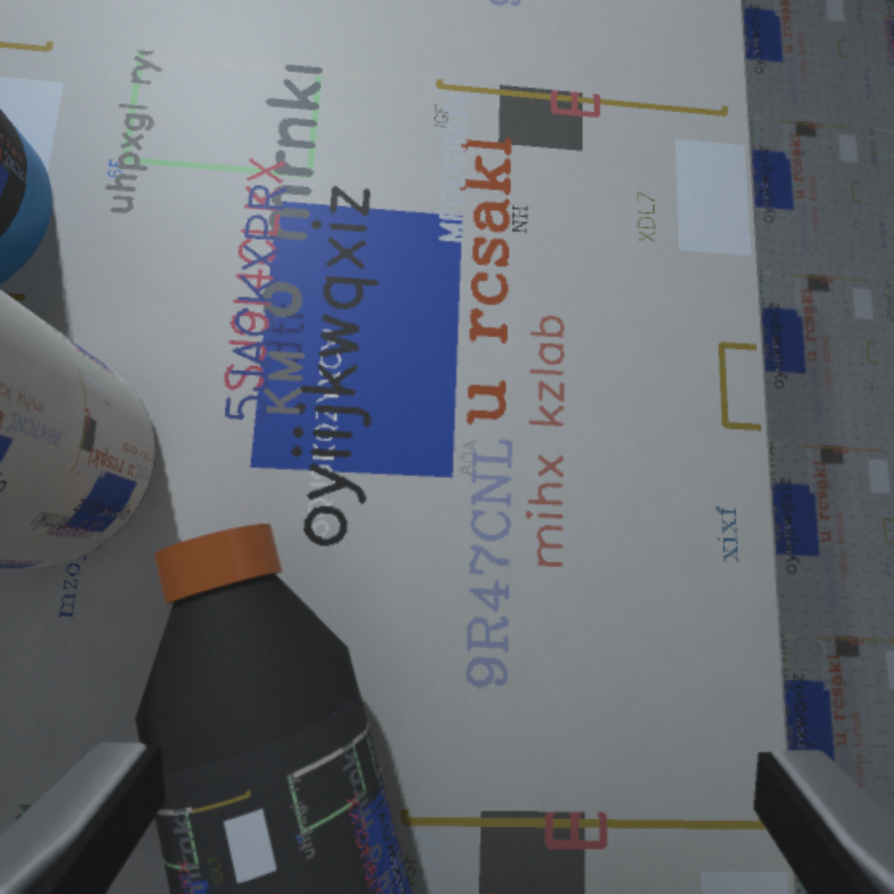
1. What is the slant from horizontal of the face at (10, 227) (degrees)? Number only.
89
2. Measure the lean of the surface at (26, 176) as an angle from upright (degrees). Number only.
1
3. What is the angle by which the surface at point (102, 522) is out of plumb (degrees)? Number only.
0
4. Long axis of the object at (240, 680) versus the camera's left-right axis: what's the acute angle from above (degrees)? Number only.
73
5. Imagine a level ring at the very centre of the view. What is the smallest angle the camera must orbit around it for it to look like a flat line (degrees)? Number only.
78
